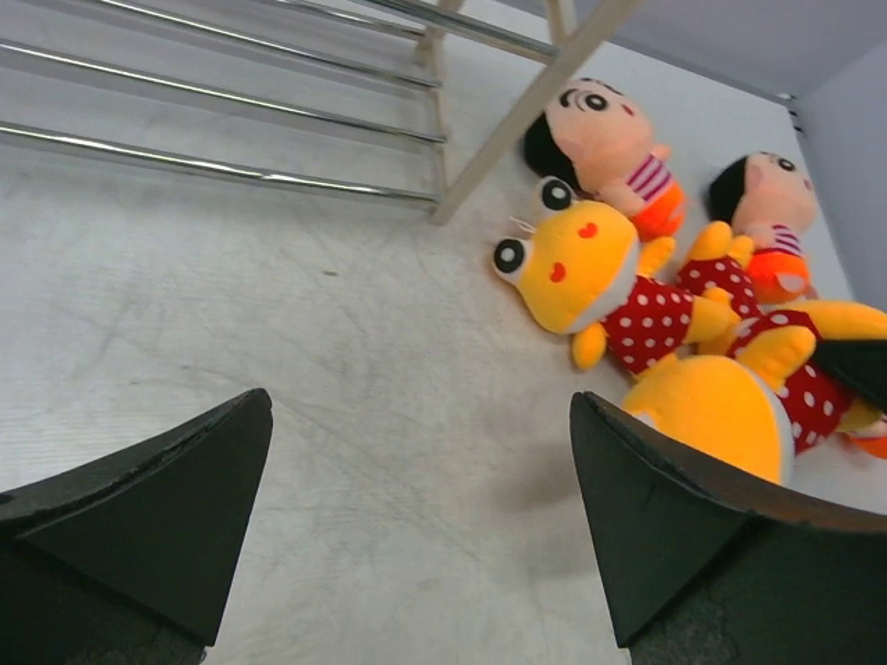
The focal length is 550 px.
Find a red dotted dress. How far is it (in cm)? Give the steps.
Position in the image: (647, 326)
Opposite edges: (620, 358), (677, 290)
Size in pixels = √((677 − 620)² + (358 − 290)²) = 89 px
True size ≈ 7.7 cm
Depth = focal length × true size / size in pixels = 550 × 7.7 / 89 = 47.6 cm
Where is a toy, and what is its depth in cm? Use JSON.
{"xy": [589, 139], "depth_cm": 47.5}
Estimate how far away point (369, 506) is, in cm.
37.2
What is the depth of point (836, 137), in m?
0.819
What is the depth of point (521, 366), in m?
0.461
